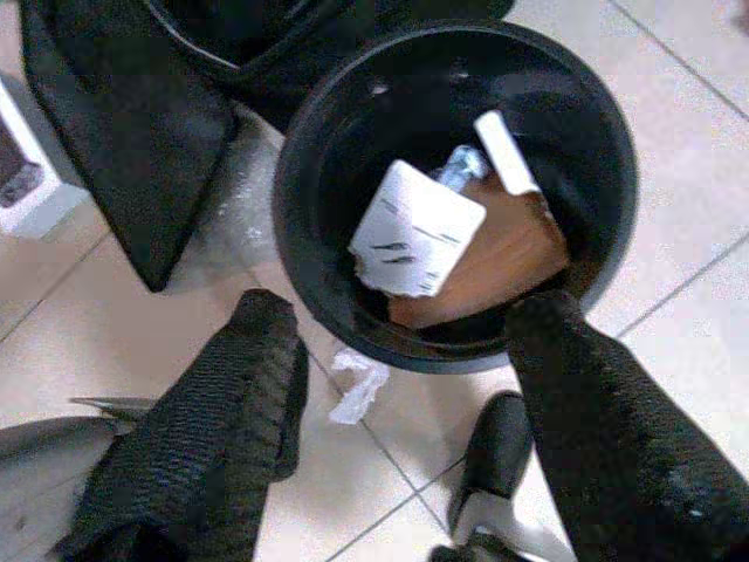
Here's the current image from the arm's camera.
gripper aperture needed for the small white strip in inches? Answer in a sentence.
The true width of the small white strip is 1.0 inches.

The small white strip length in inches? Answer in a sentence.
Lengthwise, the small white strip comes in at around 3.0 inches.

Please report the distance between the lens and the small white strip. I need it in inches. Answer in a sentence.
The z-distance from the camera to the small white strip is 16.0 inches.

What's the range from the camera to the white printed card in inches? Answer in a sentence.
The white printed card appears at a camera distance of 16.8 inches.

